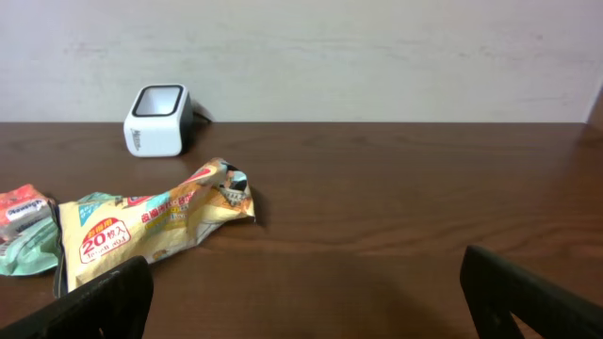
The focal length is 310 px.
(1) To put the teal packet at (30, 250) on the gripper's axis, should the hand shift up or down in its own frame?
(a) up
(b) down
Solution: (b)
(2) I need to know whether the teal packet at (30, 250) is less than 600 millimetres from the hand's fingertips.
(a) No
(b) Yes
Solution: (b)
